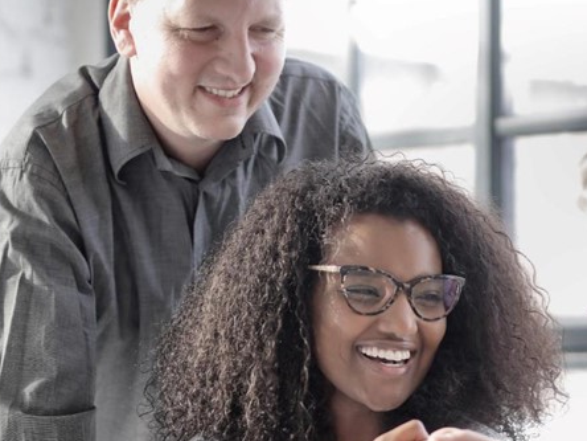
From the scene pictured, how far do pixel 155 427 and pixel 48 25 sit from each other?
2.07 metres

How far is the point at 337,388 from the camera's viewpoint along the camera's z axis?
76.2 inches

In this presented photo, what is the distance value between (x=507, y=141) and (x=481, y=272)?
1361 mm

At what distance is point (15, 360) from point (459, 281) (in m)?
0.57

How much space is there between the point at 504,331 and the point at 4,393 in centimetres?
61

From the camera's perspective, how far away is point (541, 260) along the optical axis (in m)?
3.23

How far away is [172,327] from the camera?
215 centimetres

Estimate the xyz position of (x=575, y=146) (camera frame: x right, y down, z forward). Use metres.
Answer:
(0.54, -0.14, 3.17)

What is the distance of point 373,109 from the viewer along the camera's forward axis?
139 inches

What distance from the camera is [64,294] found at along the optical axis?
210cm

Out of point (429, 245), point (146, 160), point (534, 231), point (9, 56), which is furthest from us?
point (9, 56)

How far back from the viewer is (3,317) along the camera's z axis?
2104 mm

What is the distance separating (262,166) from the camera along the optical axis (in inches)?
92.9

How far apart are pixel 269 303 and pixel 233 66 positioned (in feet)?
1.12

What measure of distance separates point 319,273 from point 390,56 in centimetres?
165

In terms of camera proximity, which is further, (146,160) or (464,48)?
(464,48)

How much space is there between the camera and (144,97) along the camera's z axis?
2.24 m

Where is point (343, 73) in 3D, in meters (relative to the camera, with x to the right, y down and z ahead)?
(0.11, -0.31, 3.58)

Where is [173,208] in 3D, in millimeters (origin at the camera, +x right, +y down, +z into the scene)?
(-159, -16, 2284)

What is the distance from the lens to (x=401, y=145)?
3450 mm

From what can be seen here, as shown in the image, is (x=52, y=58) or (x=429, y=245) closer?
(x=429, y=245)

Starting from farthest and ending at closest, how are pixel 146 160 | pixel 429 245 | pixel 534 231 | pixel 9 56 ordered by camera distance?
pixel 9 56 → pixel 534 231 → pixel 146 160 → pixel 429 245

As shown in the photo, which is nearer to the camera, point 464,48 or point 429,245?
point 429,245
